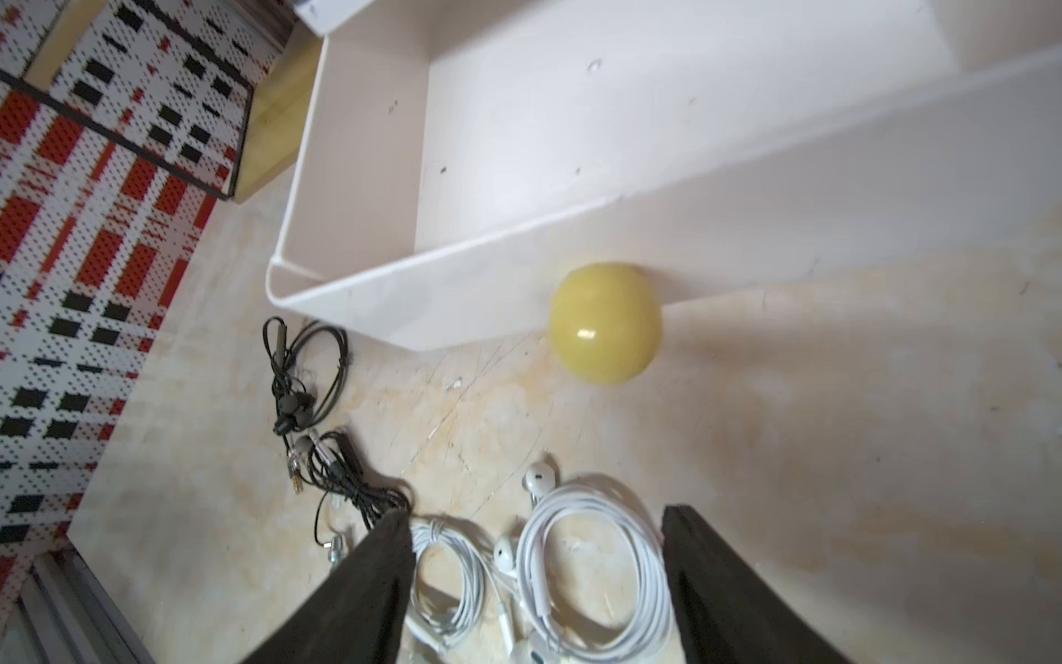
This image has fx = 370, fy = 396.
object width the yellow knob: 3 cm
